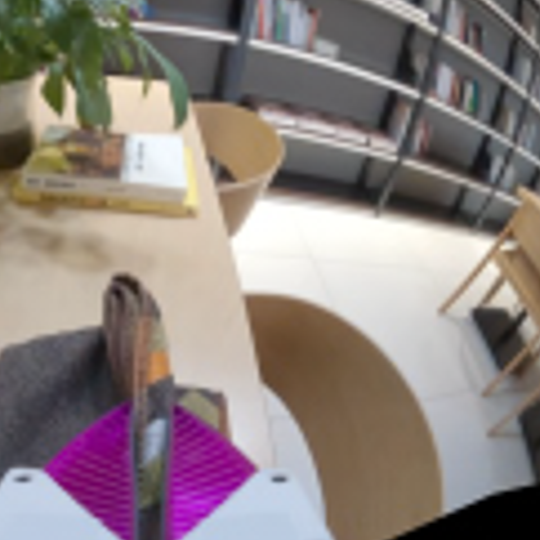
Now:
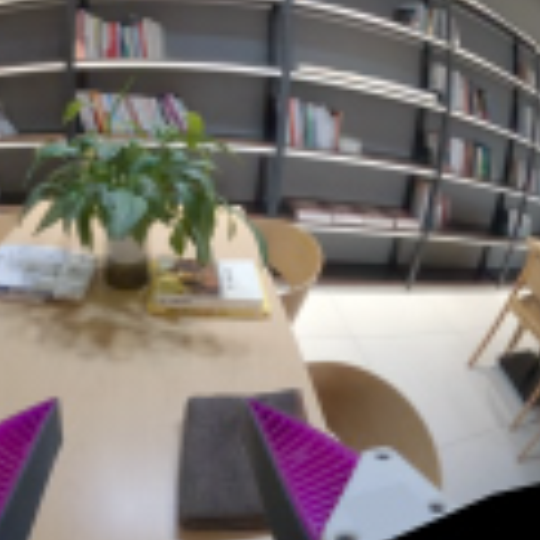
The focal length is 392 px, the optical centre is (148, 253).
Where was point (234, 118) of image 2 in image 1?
[194, 4]
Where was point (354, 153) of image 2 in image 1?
[330, 56]
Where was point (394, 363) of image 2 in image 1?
[358, 294]
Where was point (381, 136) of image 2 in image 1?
[362, 46]
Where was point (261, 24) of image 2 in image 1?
out of view
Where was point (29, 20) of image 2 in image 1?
out of view
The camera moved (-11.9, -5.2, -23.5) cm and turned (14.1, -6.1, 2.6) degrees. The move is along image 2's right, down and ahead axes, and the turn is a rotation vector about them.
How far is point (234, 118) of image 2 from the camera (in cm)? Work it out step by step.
In image 1: (194, 4)
Lens distortion: too large to triangulate
Depth: about 213.6 cm
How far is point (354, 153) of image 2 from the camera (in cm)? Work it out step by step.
In image 1: (330, 56)
Lens distortion: too large to triangulate
Depth: about 196.1 cm
